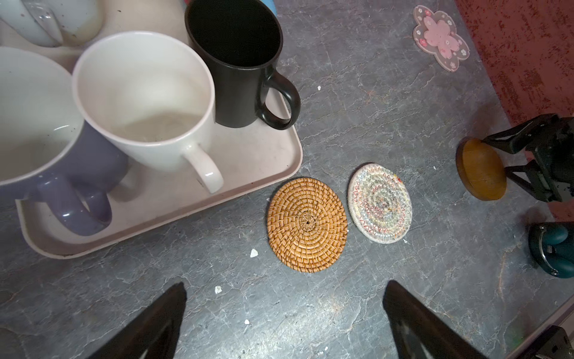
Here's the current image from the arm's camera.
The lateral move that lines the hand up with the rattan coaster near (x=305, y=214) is 2.9 centimetres to the right.
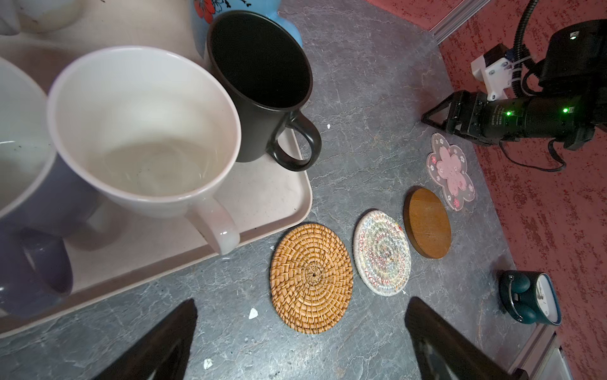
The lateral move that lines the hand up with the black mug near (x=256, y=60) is 4.0 centimetres to the left.
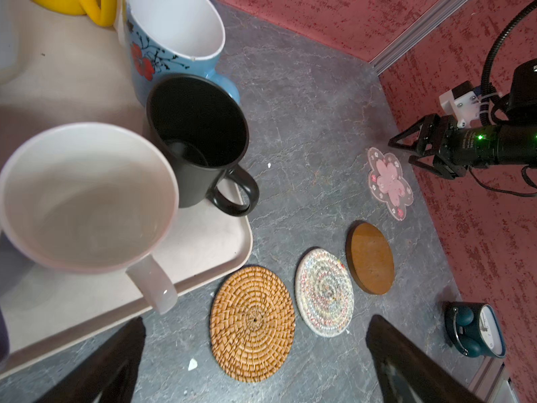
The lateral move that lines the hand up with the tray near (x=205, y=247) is 5.3 centimetres to the left.
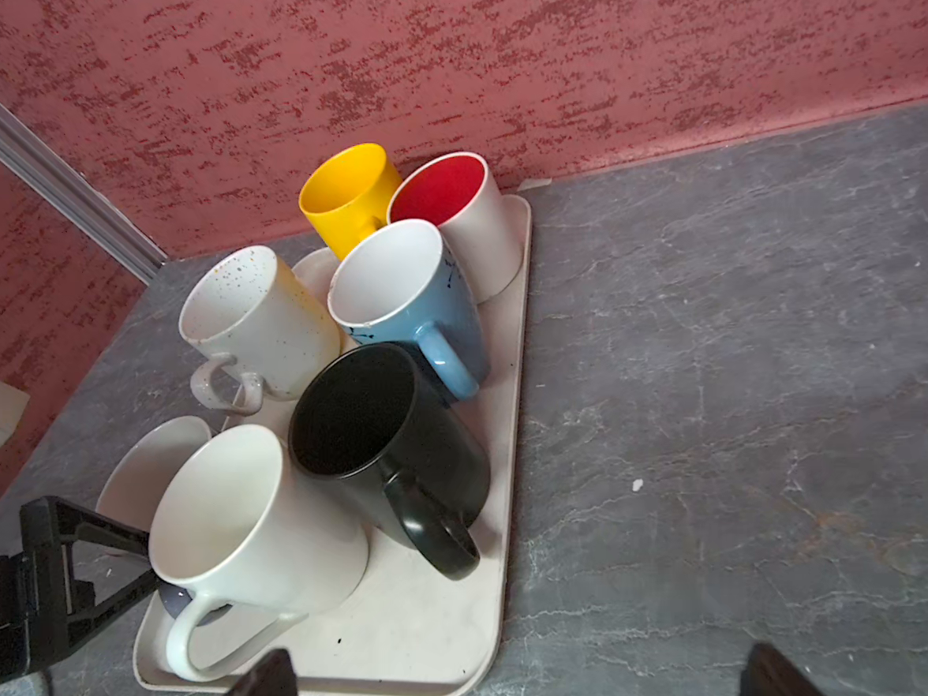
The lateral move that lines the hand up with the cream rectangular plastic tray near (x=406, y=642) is 5.7 centimetres to the left.
